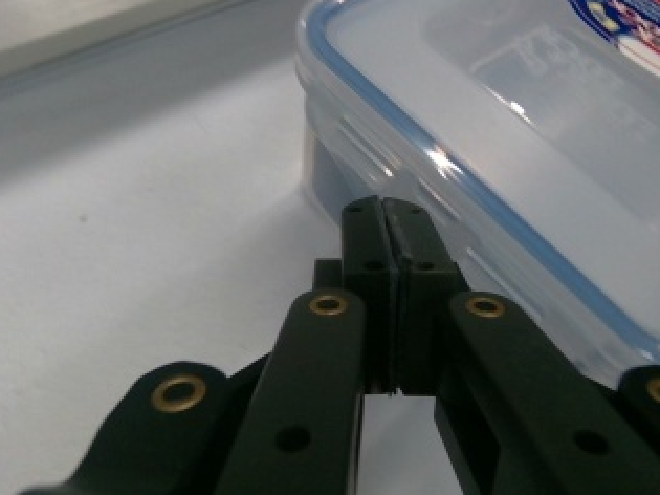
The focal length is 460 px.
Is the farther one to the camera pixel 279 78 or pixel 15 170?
pixel 279 78

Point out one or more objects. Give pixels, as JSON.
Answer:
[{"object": "container", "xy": [558, 154]}]

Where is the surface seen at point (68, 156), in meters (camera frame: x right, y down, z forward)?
(-0.092, -0.032, 0.164)

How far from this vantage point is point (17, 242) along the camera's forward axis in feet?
0.480

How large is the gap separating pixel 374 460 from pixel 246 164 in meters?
0.110

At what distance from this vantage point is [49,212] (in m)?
0.152

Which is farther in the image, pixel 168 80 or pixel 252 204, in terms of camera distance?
pixel 168 80

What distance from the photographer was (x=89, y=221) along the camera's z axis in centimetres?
15.3

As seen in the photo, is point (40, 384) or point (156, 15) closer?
point (40, 384)

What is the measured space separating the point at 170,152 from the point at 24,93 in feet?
0.198

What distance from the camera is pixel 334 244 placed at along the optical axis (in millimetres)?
160

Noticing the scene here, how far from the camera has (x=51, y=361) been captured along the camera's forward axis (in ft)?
0.428

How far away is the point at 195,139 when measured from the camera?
174 mm

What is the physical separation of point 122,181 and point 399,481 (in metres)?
0.132

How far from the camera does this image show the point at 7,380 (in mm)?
127

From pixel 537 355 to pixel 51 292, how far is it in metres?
0.137

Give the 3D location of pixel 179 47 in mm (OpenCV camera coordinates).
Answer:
(-64, -85, 196)

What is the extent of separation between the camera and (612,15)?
12.3cm
